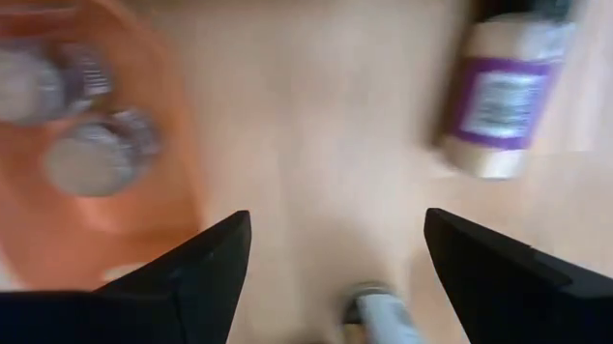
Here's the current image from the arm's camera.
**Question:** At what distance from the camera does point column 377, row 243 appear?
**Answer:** Approximately 10.0 inches.

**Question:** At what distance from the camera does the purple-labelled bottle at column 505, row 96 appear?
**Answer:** Approximately 6.9 inches.

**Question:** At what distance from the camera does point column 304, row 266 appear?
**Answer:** Approximately 10.1 inches.

